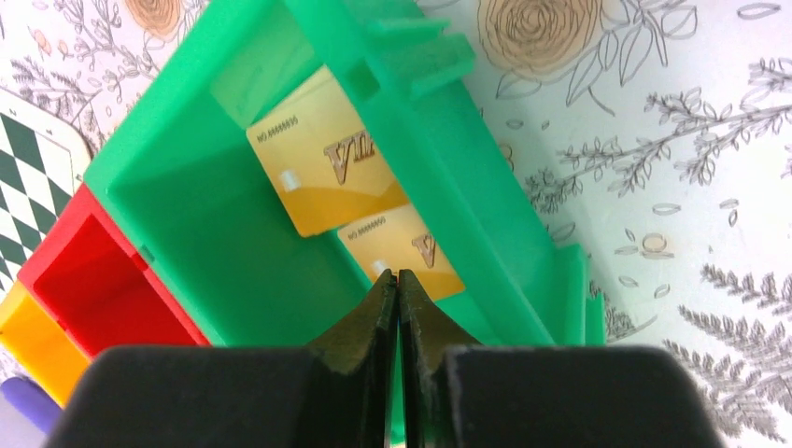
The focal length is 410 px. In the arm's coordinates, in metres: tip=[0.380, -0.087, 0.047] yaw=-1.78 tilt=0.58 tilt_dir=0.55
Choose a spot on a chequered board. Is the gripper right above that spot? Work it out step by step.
Chequered board: pixel (36, 167)
Where the gripper would land: (432, 235)
Error right in the image ≈ -0.325 m
Error up in the image ≈ -0.011 m (measured parallel to the ground, though from here the point appears above the landing spot)
Image right, in the arm's axes = (cos(yaw), sin(yaw)) = (cos(-1.78), sin(-1.78)) = (-0.208, -0.978)
Image up, in the arm's axes = (-sin(yaw), cos(yaw)) = (0.978, -0.208)
Move = error right · image right + error up · image up = -0.325 · (-0.208, -0.978) + (-0.011) · (0.978, -0.208) = (0.057, 0.320) m
Goal = tip + move = (0.380, -0.087) + (0.057, 0.320) = (0.437, 0.233) m
Distance to move = √(0.057² + 0.320²) = 0.325 m
Lined up (within 0.02 m)? 0.325 ≥ 0.02, so no
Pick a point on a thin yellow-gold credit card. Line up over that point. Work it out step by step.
Thin yellow-gold credit card: pixel (331, 176)
Where the gripper would land: (432, 235)
Error right in the image ≈ -0.040 m
Error up in the image ≈ 0.027 m
Image right, in the arm's axes = (cos(yaw), sin(yaw)) = (cos(-1.78), sin(-1.78)) = (-0.208, -0.978)
Image up, in the arm's axes = (-sin(yaw), cos(yaw)) = (0.978, -0.208)
Move = error right · image right + error up · image up = -0.040 · (-0.208, -0.978) + 0.027 · (0.978, -0.208) = (0.035, 0.034) m
Goal = tip + move = (0.380, -0.087) + (0.035, 0.034) = (0.415, -0.053) m
Distance to move = √(0.035² + 0.034²) = 0.049 m
Lined up before the move (within 0.02 m)? 0.049 ≥ 0.02, so no
